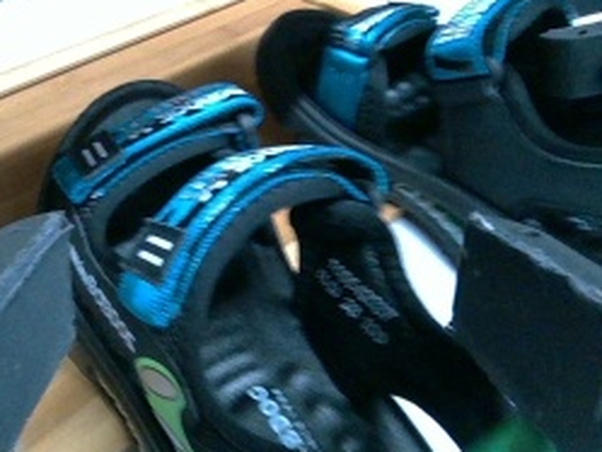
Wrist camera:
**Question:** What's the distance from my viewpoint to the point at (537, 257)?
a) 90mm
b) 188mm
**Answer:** a) 90mm

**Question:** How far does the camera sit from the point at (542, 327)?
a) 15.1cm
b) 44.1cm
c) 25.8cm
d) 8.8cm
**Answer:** d) 8.8cm

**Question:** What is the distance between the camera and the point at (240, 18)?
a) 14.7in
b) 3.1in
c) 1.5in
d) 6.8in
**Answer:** a) 14.7in

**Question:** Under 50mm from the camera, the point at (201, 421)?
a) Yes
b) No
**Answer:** b) No

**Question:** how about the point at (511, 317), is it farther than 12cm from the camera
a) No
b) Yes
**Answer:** a) No

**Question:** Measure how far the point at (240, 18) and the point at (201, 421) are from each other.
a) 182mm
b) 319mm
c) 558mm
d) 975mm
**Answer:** b) 319mm

